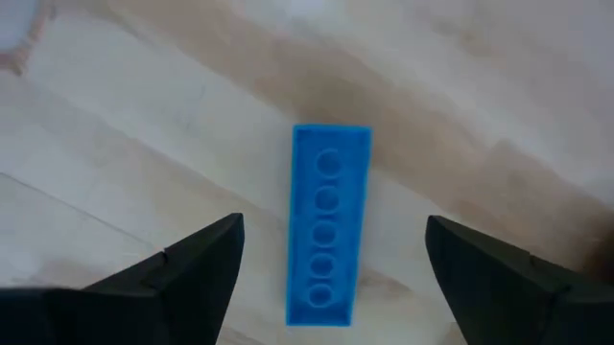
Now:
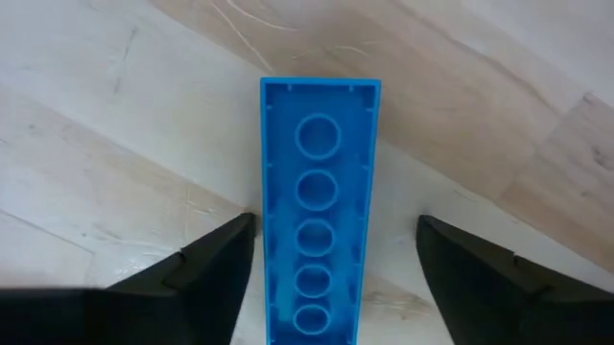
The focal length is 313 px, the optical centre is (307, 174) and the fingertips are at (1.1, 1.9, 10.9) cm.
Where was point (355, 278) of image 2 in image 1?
[352, 264]
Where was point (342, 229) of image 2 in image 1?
[343, 229]
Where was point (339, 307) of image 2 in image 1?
[340, 286]
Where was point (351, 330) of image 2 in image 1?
[349, 304]
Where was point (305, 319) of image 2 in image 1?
[314, 296]
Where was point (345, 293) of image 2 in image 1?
[345, 276]
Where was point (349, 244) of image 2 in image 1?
[348, 240]
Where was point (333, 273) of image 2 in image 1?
[336, 260]
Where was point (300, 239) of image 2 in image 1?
[314, 234]
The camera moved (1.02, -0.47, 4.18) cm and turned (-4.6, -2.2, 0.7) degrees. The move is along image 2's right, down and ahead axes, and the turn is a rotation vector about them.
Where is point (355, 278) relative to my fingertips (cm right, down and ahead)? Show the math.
In image 1: (352, 264)
Lens distortion: small
With the camera's turn undone = (352, 264) rotated by (4.6, 2.2, -0.7) degrees = (364, 237)
Parallax in y = 237 − 278 = -41 px
Pixels from centre = 237 − 174 = 63 px
Depth = (focal length × move down − pixels from centre × move ahead) / parallax = (313 × (-0.47) − 63 × 4.18) / (-41) = (-147.11 − 263.34) / (-41) = -410.45 / (-41) = 10.0 cm
Right of the camera = (x − centre x) × depth / focal length = (355 − 307) × 10.0 / 313 = 1.5 cm
Down from the camera = (y − centre y) × depth / focal length = (278 − 174) × 10.0 / 313 = 3.3 cm
From the fingertips = (right, down, depth) − fingertips = (1.5, 3.3, 10.0) − (1.1, 1.9, 10.9) = (0.4, 1.4, -0.9) cm
Between the fingers? maybe
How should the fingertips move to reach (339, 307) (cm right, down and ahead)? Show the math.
In image 1: (340, 286)
Lens distortion: small
With the camera's turn undone = (340, 286) rotated by (4.6, 2.2, -0.7) degrees = (352, 258)
Parallax in y = 258 − 307 = -49 px
Pixels from centre = 258 − 174 = 84 px
Depth = (focal length × move down − pixels from centre × move ahead) / parallax = (313 × (-0.47) − 84 × 4.18) / (-49) = (-147.11 − 351.12) / (-49) = -498.23 / (-49) = 10.2 cm
Right of the camera = (x − centre x) × depth / focal length = (339 − 307) × 10.2 / 313 = 1.0 cm
Down from the camera = (y − centre y) × depth / focal length = (307 − 174) × 10.2 / 313 = 4.3 cm
From the fingertips = (right, down, depth) − fingertips = (1.0, 4.3, 10.2) − (1.1, 1.9, 10.9) = (-0.1, 2.4, -0.7) cm
Between the fingers? no
